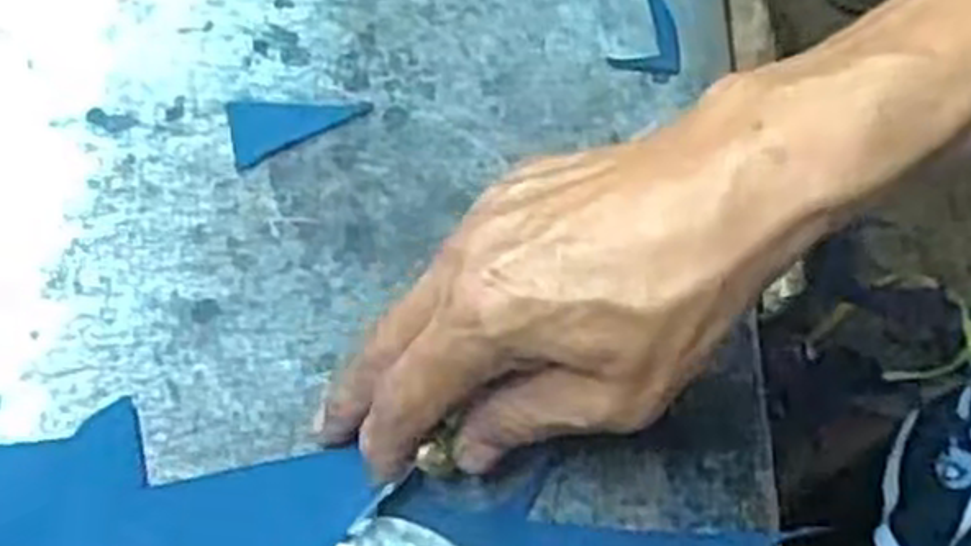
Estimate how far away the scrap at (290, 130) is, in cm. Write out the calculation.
Endpoints: (230, 135), (371, 111)
True span ≈ 5.6 cm
Apparent span = sqrt((371 - 230)^2 + (135 - 111)^2) = 143 px
Focal length ≈ 1240 px
Distance from the camera = focal length * true span / apparent span = 1240 * 5.6 / 143 = 48.6 cm
